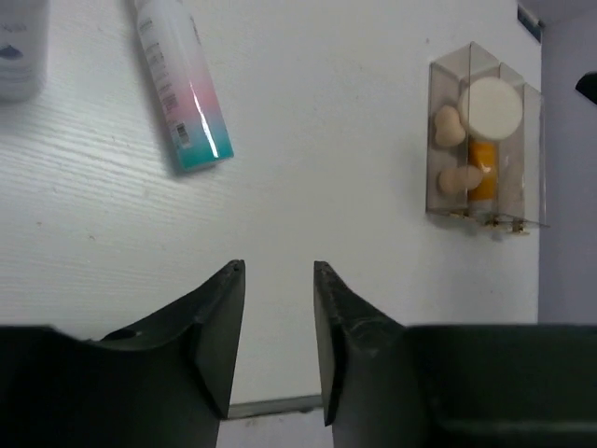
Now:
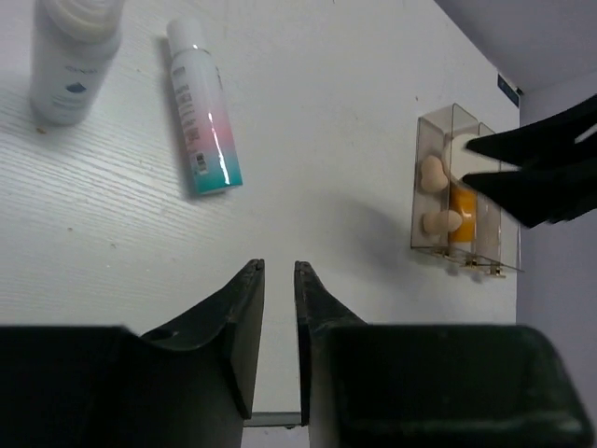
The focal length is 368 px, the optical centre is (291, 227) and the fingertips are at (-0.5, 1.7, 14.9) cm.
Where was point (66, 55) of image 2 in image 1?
out of view
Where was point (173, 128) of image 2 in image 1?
[149, 95]
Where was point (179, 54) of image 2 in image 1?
[145, 4]
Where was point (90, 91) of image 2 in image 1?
[32, 55]
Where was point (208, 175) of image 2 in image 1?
[192, 148]
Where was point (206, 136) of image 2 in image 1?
[186, 103]
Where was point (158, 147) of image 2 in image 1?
[132, 120]
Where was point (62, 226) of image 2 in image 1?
[29, 220]
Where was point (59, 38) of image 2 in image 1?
out of view
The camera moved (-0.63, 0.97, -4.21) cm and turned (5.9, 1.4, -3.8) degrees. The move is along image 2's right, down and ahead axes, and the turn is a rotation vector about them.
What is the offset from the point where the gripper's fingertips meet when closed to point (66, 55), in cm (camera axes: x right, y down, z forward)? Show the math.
Same point in image 1: out of view, so can't triangulate
Depth ≈ 20.1 cm
Right of the camera ≈ -12.5 cm
Down from the camera ≈ -9.5 cm
From the fingertips = (right, down, depth) - fingertips = (-12.5, -9.5, 20.1) - (-0.5, 1.7, 14.9) = (-12.0, -11.2, 5.2) cm
Between the fingers? no
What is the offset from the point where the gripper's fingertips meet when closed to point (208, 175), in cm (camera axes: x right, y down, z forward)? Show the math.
Same point in image 1: (192, 148)
Lens distortion: small
With the camera's turn undone = (192, 148) rotated by (-5.9, -1.4, 3.8) degrees = (188, 180)
Shift in x = 188 - 208 = -20 px
Pixels from centre = 188 - 291 = -103 px
Depth = (focal length · move right - pixels from centre · move ahead) / shift = (368 · (-0.63) - (-103) · (-4.21)) / (-20) = (-231.84 - 433.63) / (-20) = -665.47 / (-20) = 33.3 cm
Right of the camera = (x - centre x) · depth / focal length = (208 - 291) · 33.3 / 368 = -7.5 cm
Down from the camera = (y - centre y) · depth / focal length = (175 - 227) · 33.3 / 368 = -4.7 cm
From the fingertips = (right, down, depth) - fingertips = (-7.5, -4.7, 33.3) - (-0.5, 1.7, 14.9) = (-7.0, -6.4, 18.4) cm
Between the fingers? no
